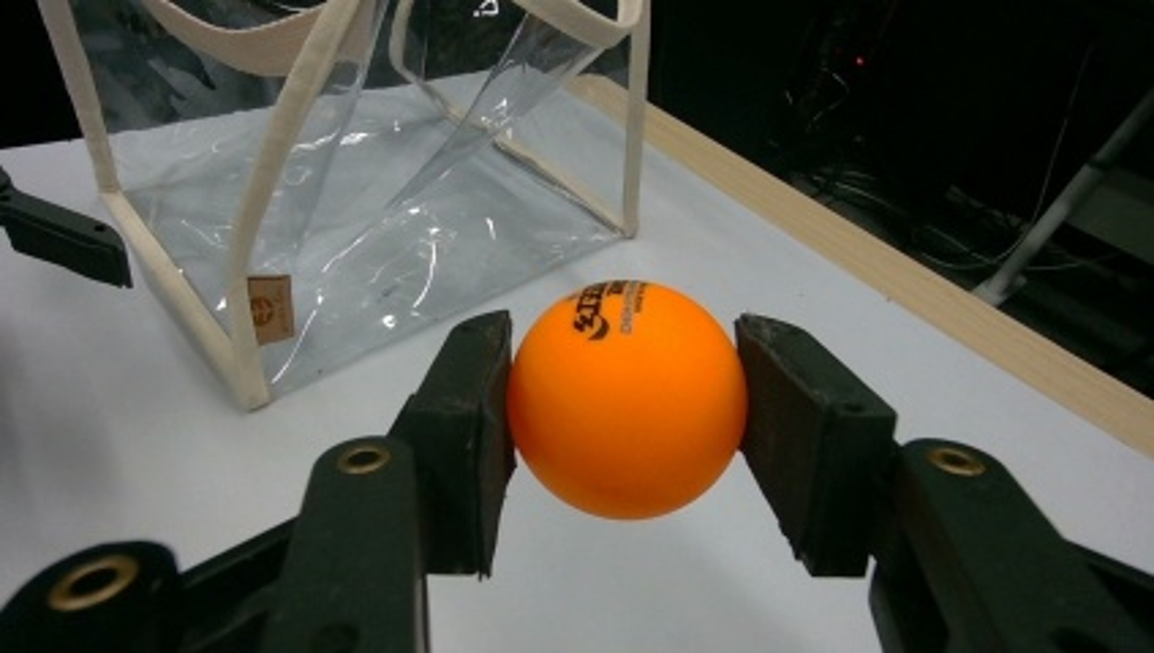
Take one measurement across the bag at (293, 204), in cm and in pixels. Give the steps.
Actual size ≈ 31.5 cm
Endpoints: (107, 204), (635, 204)
Size in the image = 635 - 107 = 528 px
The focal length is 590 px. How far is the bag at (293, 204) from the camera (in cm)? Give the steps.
Distance = focal length × actual size / size in the image = 590 × 31.5 / 528 = 35.2 cm
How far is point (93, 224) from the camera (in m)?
0.20
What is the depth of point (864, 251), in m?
0.45
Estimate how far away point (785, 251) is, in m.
0.40
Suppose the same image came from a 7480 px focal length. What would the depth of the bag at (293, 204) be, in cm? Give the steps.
Distance = focal length × actual size / size in the image = 7480 × 31.5 / 528 = 446.2 cm
